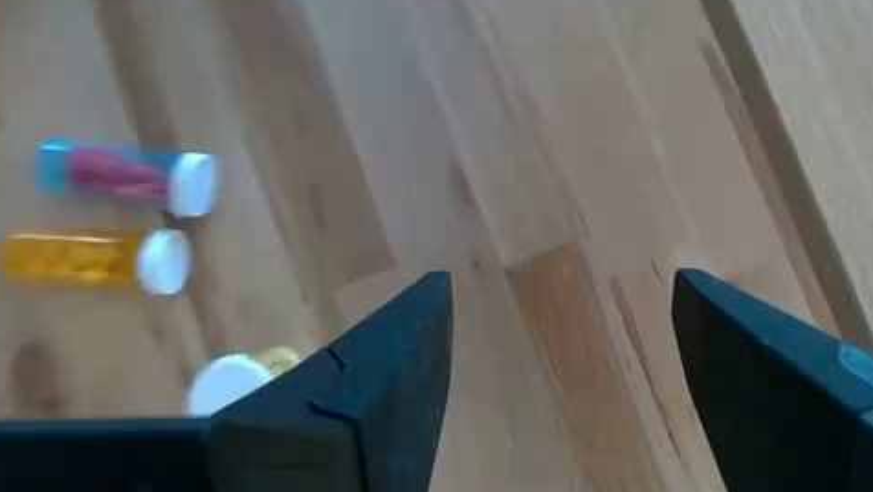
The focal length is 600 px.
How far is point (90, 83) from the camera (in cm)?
26.1
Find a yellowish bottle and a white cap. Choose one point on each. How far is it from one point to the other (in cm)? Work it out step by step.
Yellowish bottle: pixel (87, 257), depth ≈ 24.1 cm
White cap: pixel (164, 254), depth ≈ 23.7 cm
Difference in the image plane ≈ 3.4 cm
Depth difference = 24.1 − 23.7 = 0.4 cm
Total distance = √(difference in the image plane² + depth difference²) = √(3.4² + 0.4²) = 3.4 cm
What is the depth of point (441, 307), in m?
0.089
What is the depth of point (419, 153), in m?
0.276
